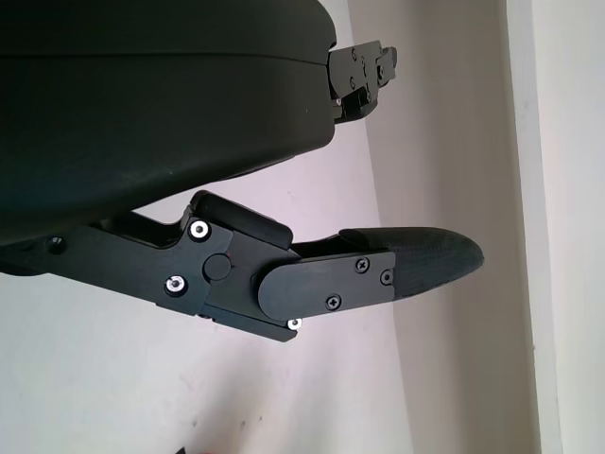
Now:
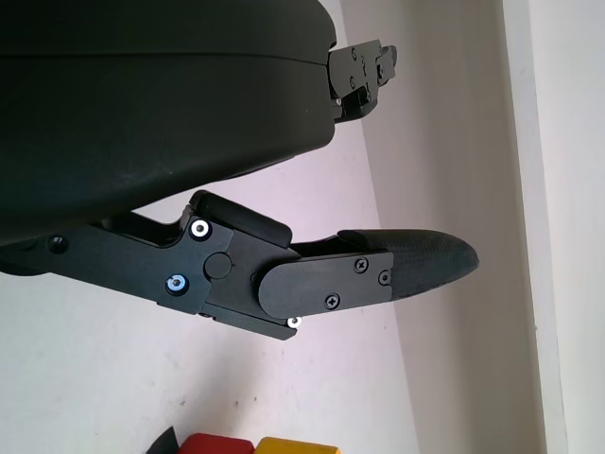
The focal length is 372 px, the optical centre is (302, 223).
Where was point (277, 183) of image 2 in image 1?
[285, 206]
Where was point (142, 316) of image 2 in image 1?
[159, 340]
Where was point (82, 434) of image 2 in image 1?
out of view
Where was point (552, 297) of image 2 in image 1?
[549, 318]
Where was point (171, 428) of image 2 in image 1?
[182, 449]
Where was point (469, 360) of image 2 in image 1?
[467, 378]
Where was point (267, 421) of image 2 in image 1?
[272, 440]
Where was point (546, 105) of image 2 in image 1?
[544, 132]
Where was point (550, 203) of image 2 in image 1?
[547, 227]
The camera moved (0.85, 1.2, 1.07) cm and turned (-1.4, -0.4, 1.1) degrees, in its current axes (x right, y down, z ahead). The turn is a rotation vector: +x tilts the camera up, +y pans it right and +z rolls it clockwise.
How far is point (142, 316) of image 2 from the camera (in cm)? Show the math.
In image 1: (159, 340)
Lens distortion: small
Without the rotation = (159, 340) rotated by (1.4, 0.4, -1.1) degrees = (165, 332)
Shift in x = 165 - 142 = 23 px
Pixels from centre = 165 - 302 = -137 px
Depth = (focal length * move right - pixels from centre * move ahead) / shift = (372 * 0.85 - (-137) * 1.07) / 23 = (316.2 - (-146.59)) / 23 = 462.79 / 23 = 20.1 cm
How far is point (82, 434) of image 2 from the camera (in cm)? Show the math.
In image 1: out of view, so can't triangulate
Depth ≈ 16.6 cm
